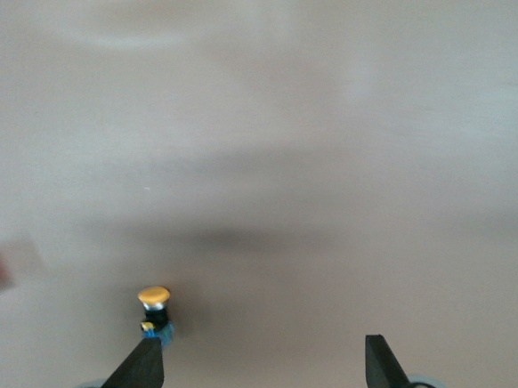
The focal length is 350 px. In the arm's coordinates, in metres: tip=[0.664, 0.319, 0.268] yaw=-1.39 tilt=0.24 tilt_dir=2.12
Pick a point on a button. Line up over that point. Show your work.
Button: pixel (154, 311)
Where the gripper would land: (326, 218)
Error right in the image: about -0.234 m
Error up in the image: about -0.133 m
Image right, in the arm's axes = (cos(yaw), sin(yaw)) = (cos(-1.39), sin(-1.39)) = (0.180, -0.984)
Image up, in the arm's axes = (-sin(yaw), cos(yaw)) = (0.984, 0.180)
Move = error right * image right + error up * image up = -0.234 * (0.180, -0.984) + (-0.133) * (0.984, 0.180) = (-0.173, 0.206) m
Target = tip + move = (0.664, 0.319) + (-0.173, 0.206) = (0.491, 0.525) m
Length of the move = sqrt((-0.173)^2 + 0.206^2) = 0.269 m
Lined up already (within 0.02 m)? 0.269 >= 0.02, so no
